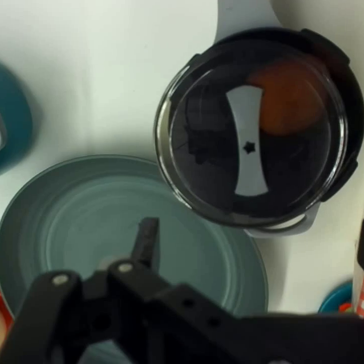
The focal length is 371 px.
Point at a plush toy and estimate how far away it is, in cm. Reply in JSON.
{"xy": [289, 98], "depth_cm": 21.0}
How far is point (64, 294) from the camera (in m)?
0.101
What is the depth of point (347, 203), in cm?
31.4
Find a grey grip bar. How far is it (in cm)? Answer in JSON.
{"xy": [248, 146], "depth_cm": 21.6}
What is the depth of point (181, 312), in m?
0.088
